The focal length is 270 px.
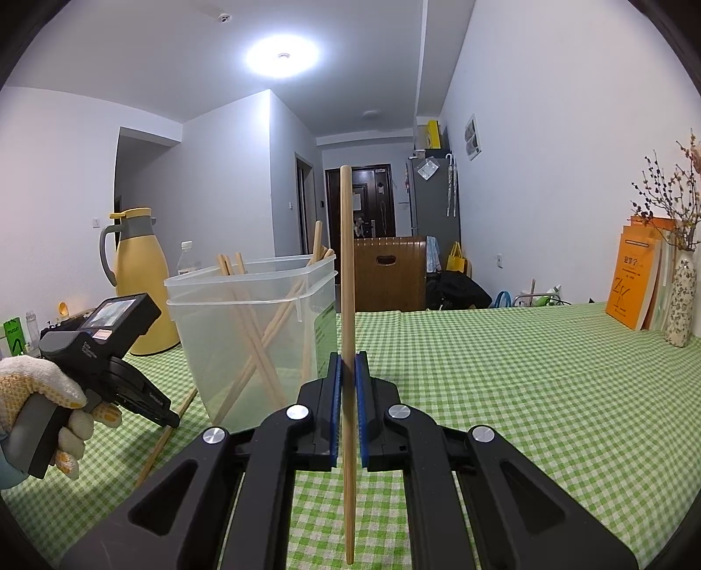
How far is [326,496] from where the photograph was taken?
0.173 metres

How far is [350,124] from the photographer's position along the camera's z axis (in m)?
3.693

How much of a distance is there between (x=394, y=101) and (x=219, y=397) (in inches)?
150.87

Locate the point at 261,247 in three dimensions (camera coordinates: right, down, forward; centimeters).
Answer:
(-92.0, -45.6, 273.0)

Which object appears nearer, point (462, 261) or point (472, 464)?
point (472, 464)

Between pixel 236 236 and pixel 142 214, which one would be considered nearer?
pixel 142 214

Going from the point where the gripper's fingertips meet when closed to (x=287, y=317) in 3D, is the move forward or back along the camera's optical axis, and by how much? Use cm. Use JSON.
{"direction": "forward", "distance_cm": 6.3}

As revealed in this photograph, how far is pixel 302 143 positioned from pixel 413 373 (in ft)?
12.963

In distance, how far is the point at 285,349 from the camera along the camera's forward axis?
7.83 inches

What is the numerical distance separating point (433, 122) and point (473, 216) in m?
1.469

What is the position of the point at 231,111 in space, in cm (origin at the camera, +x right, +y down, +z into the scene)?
(-138.7, -212.8, 246.4)

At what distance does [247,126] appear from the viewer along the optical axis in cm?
247.6

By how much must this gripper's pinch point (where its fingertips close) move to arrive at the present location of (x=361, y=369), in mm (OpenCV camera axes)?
(4, -5, -23)

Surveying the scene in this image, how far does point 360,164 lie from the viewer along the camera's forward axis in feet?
14.593

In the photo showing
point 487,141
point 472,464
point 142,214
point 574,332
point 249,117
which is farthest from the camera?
point 249,117

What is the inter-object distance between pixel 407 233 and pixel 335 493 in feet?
15.305

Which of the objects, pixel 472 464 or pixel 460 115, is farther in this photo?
pixel 460 115

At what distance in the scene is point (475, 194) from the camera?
2.093m

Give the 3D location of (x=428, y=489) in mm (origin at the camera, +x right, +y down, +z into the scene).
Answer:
(19, 46, 49)

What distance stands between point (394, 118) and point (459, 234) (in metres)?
2.166

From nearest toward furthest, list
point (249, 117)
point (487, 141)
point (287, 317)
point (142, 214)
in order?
point (287, 317), point (142, 214), point (487, 141), point (249, 117)

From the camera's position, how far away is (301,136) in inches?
136.71

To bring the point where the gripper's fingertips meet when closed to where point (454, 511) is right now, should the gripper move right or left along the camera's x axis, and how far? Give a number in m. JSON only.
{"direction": "right", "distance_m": 0.022}

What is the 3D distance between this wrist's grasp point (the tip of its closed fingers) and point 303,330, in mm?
78

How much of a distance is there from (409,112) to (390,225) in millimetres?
1991

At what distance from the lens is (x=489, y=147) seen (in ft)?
5.064

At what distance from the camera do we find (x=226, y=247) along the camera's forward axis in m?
2.796
